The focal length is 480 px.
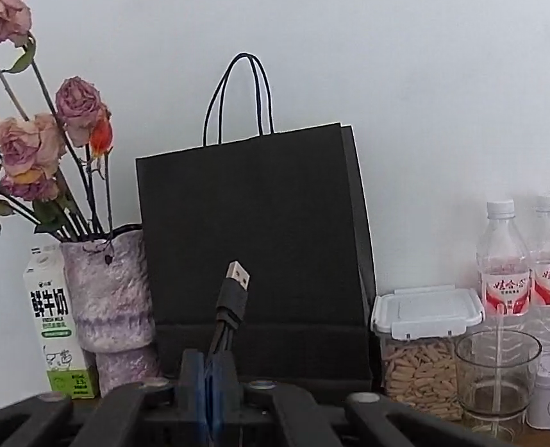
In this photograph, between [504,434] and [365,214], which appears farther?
[365,214]

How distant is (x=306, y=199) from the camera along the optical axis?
478 millimetres

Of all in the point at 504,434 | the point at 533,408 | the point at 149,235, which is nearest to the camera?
the point at 504,434

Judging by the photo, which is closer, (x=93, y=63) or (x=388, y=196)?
(x=388, y=196)

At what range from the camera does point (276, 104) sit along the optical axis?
0.589m

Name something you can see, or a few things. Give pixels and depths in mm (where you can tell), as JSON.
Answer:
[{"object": "snack jar", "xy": [424, 344], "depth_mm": 467}, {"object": "glass", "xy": [497, 376]}]

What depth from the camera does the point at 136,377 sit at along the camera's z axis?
589 millimetres

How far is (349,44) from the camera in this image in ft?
1.808

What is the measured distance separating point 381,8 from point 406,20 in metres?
0.033

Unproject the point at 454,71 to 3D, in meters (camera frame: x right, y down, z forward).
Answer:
(0.216, -0.180, 0.520)

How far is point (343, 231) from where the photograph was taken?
0.466 meters

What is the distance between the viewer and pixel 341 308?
1.571 feet

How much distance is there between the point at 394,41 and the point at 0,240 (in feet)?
2.391

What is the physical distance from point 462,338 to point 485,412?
3.24 inches

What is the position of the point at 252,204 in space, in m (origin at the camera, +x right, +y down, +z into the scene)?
(-0.023, -0.020, 0.504)

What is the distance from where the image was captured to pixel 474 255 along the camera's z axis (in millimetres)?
547

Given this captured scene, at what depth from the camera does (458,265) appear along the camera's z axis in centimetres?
55.3

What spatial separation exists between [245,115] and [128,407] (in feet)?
1.790
